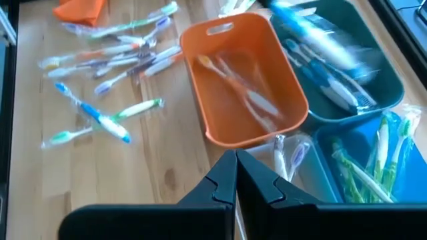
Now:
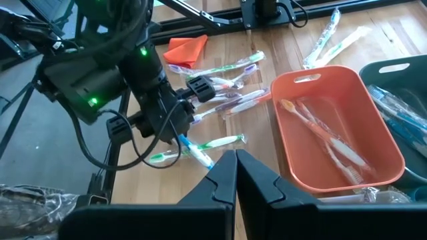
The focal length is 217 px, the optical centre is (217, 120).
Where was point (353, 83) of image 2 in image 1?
[265, 32]
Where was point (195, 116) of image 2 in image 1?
[103, 83]
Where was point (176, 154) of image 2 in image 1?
[84, 130]
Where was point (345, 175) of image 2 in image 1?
[261, 126]
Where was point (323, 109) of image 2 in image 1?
[241, 61]
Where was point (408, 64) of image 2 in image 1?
[315, 8]
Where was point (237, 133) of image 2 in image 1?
[153, 97]
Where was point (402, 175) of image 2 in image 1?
[306, 118]
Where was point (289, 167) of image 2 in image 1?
[206, 127]
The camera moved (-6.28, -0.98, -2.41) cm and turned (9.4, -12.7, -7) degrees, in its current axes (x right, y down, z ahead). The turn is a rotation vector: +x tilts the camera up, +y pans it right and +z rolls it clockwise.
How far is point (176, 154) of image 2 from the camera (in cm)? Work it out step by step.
In image 1: (84, 130)
Lens distortion: small
Corrected for the turn = (84, 130) rotated by (-9.4, 12.7, 7) degrees = (139, 151)
Disparity in x = 139 - 176 = -37 px
Pixels from centre = 139 - 217 = -78 px
Depth = (focal length × move right - pixels from centre × move ahead) / disparity = (217 × (-6.28) - (-78) × (-2.41)) / (-37) = (-1362.76 - 187.98) / (-37) = -1550.74 / (-37) = 41.9 cm
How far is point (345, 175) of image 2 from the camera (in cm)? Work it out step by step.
In image 1: (261, 126)
Lens distortion: small
Corrected for the turn = (261, 126) rotated by (-9.4, 12.7, 7) degrees = (312, 173)
Disparity in x = 312 - 345 = -33 px
Pixels from centre = 312 - 217 = 95 px
Depth = (focal length × move right - pixels from centre × move ahead) / disparity = (217 × (-6.28) - 95 × (-2.41)) / (-33) = (-1362.76 - (-228.95)) / (-33) = -1133.81 / (-33) = 34.4 cm
